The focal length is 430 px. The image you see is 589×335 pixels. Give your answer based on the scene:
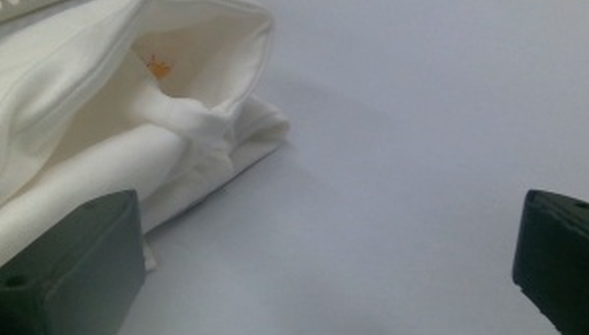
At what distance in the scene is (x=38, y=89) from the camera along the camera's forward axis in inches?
5.76

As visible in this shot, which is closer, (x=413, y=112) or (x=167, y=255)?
(x=167, y=255)

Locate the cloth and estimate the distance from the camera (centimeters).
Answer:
(24, 142), 14.1 centimeters

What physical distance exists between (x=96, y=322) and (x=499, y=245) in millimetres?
148

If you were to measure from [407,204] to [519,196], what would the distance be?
0.048 meters

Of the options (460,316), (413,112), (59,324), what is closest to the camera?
(59,324)

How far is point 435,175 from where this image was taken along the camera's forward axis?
0.195 metres

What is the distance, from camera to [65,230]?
7.7 centimetres

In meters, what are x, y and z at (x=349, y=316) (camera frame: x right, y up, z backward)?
(0.020, -0.054, -0.152)

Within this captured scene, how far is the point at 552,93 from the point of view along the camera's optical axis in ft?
0.749

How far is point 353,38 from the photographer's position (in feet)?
0.937

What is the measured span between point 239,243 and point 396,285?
65mm

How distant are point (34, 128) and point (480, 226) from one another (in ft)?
0.561

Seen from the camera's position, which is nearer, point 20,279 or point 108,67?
point 20,279

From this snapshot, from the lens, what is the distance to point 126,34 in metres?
0.156

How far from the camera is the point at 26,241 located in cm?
13.1

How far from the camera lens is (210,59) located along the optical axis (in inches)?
7.36

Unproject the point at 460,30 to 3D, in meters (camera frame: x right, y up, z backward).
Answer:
(0.109, 0.090, -0.281)
